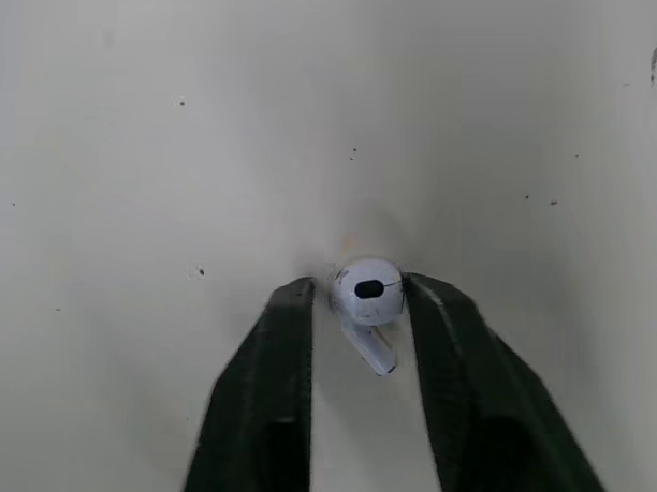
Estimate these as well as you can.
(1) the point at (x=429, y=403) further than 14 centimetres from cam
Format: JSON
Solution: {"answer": false}
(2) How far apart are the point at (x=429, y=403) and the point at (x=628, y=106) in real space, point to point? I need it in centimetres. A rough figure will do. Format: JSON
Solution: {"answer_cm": 8}
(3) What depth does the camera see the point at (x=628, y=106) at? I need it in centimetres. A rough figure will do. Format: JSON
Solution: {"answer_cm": 9}
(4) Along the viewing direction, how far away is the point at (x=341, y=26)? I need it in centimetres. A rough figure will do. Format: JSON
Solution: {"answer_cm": 9}
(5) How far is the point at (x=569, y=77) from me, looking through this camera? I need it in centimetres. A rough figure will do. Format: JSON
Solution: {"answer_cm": 9}
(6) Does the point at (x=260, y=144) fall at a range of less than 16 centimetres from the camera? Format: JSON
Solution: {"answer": true}
